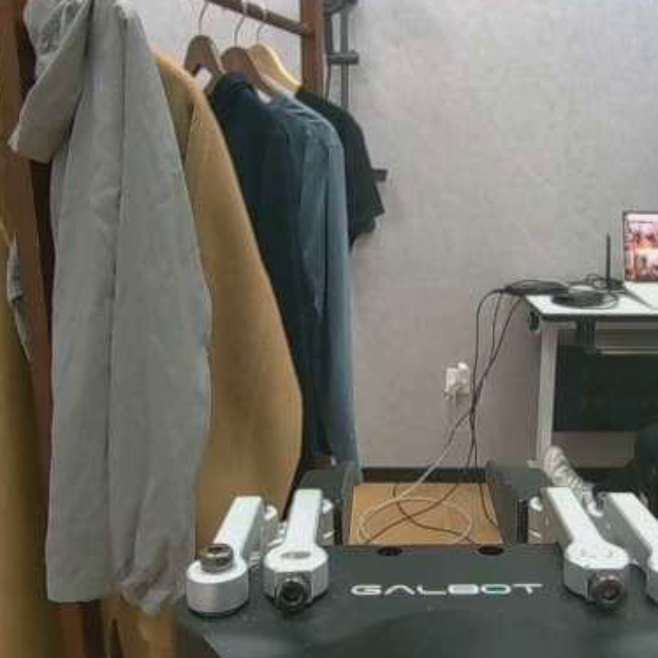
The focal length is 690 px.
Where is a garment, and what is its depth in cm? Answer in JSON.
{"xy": [363, 201], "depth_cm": 116.8}
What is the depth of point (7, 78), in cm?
77.0
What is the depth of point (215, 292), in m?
0.773
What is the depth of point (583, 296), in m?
2.032
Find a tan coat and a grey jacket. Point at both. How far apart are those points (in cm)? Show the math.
Tan coat: pixel (254, 423), depth ≈ 79.1 cm
Grey jacket: pixel (129, 285), depth ≈ 66.1 cm
Difference in the image plane ≈ 17.7 cm
Depth difference = 79.1 − 66.1 = 13.0 cm
Straight-line distance = √(difference in the image plane² + depth difference²) = √(17.7² + 13.0²) = 22.0 cm
